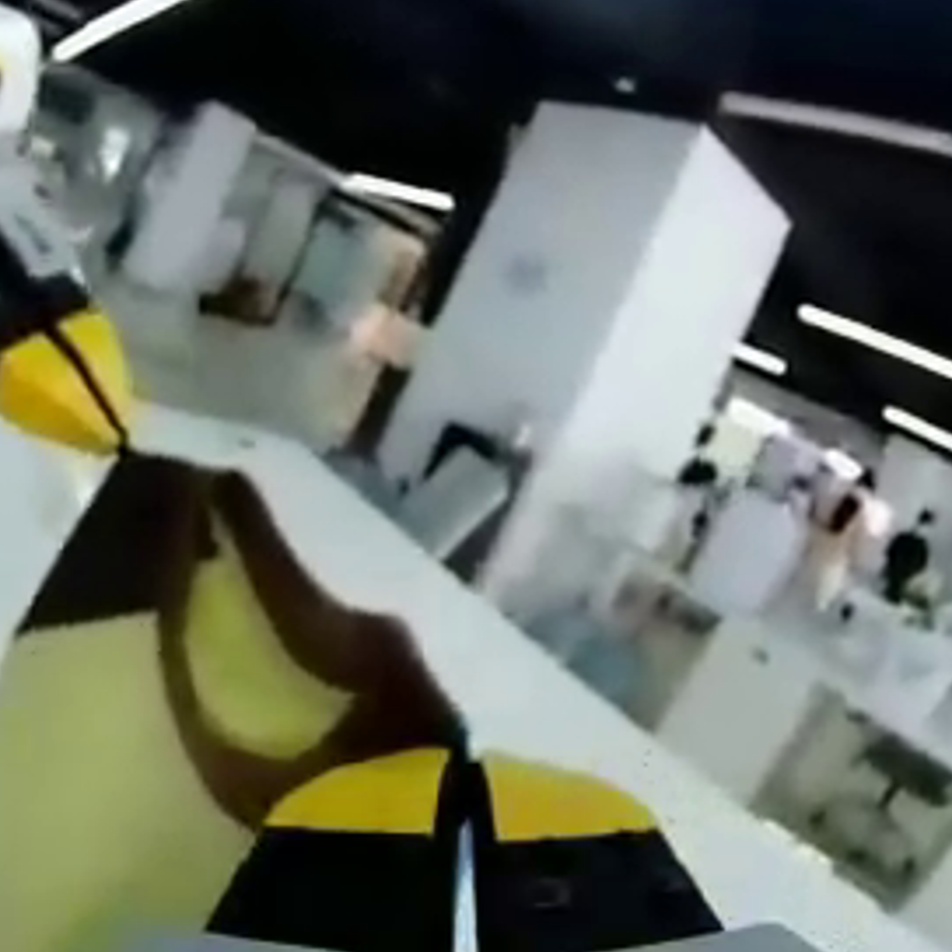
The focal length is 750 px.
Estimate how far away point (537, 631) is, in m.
3.218
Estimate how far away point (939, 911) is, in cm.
163.5
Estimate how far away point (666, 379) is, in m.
3.457
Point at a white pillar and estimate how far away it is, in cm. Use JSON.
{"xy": [624, 253], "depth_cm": 313.2}
